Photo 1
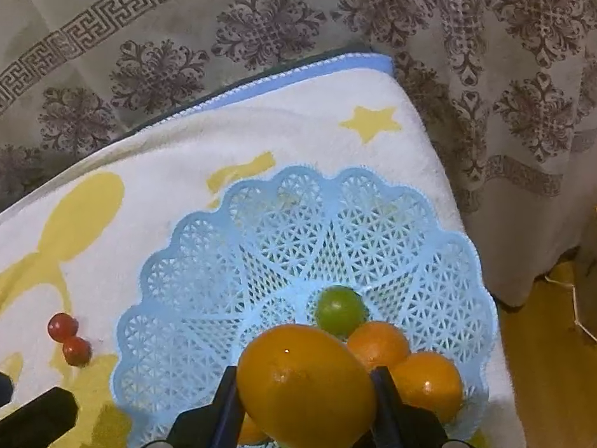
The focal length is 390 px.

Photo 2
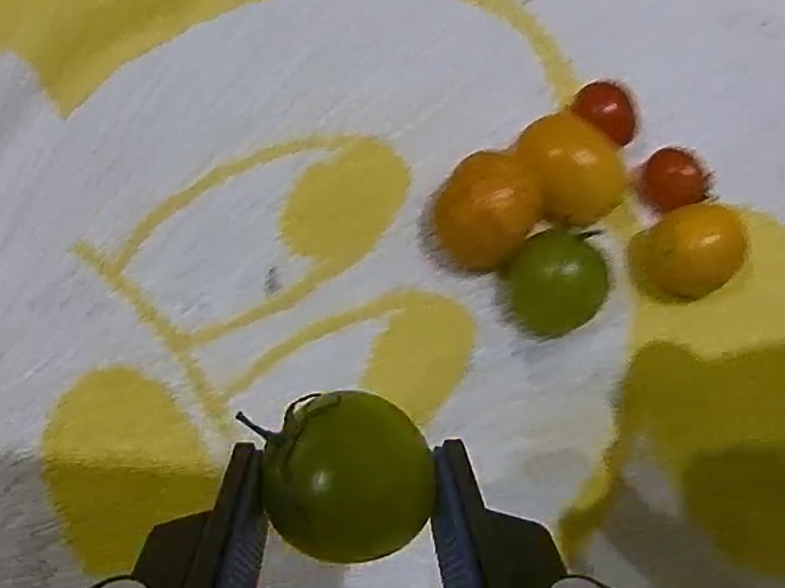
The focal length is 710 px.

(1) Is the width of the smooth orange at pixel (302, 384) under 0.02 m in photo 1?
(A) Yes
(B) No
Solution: (B)
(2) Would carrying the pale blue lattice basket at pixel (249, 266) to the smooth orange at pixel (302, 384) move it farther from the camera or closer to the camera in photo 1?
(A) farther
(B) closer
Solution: (B)
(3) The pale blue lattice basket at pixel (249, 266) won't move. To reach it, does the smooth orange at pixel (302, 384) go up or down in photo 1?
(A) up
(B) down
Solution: (A)
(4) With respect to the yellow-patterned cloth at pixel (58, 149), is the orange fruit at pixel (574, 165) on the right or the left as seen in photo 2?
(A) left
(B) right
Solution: (B)
